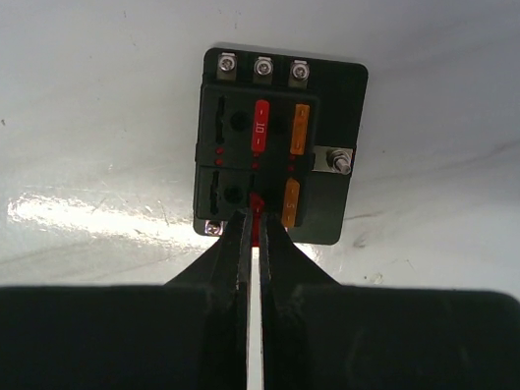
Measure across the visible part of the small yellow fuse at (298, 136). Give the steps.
Actual span ≈ 2.1 cm
Endpoints: (296, 155), (302, 104)
Span in the image = √((302 − 296)² + (155 − 104)²) = 51 px
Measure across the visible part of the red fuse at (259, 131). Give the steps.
Actual span ≈ 2.1 cm
Endpoints: (257, 151), (263, 100)
Span in the image = √((263 − 257)² + (151 − 100)²) = 51 px
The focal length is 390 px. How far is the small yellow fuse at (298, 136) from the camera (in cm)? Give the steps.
Distance = focal length × actual span / span in the image = 390 × 2.1 / 51 = 16.1 cm
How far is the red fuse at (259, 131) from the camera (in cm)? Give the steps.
Distance = focal length × actual span / span in the image = 390 × 2.1 / 51 = 16.1 cm
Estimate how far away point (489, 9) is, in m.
0.165
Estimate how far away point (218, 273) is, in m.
0.085
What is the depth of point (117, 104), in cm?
16.9
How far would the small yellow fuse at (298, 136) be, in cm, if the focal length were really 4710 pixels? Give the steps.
Distance = focal length × actual span / span in the image = 4710 × 2.1 / 51 = 193.9 cm
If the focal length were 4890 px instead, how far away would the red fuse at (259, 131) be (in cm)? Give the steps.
Distance = focal length × actual span / span in the image = 4890 × 2.1 / 51 = 201.4 cm
